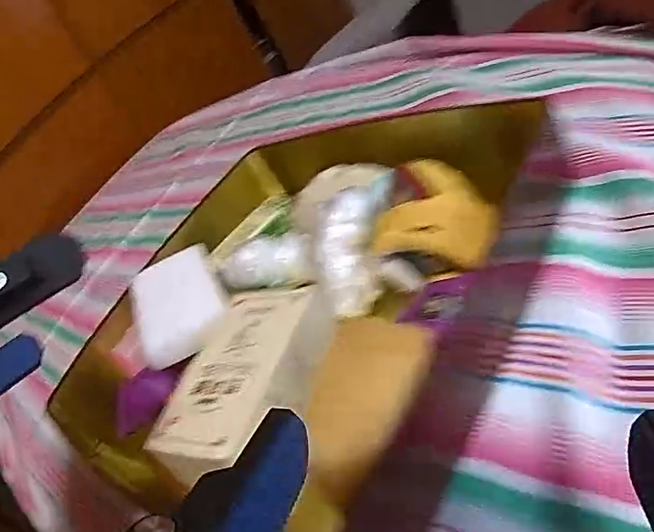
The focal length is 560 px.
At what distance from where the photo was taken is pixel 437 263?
11.00 inches

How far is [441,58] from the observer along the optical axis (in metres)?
0.541

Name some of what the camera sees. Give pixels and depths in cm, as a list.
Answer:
- gold tin (260,183): 47.8 cm
- brown sponge (369,403): 18.9 cm

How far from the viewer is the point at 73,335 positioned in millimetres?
542

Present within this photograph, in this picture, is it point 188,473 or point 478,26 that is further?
point 478,26

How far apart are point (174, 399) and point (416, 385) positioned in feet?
0.397

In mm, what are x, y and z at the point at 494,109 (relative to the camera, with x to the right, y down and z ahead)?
(97, -94, 312)

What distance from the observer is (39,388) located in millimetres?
498

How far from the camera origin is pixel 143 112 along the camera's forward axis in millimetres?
1102

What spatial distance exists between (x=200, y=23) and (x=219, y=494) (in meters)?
1.265

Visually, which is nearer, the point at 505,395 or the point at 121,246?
the point at 505,395

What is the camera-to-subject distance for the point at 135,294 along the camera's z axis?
0.371 m

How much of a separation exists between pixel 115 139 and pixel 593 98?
94.6cm

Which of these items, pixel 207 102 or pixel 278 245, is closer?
pixel 278 245

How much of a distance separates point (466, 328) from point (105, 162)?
3.275 feet

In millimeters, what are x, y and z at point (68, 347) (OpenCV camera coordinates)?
(-272, 81, 532)

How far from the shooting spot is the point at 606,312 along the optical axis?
0.235 m

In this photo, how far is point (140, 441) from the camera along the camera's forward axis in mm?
341
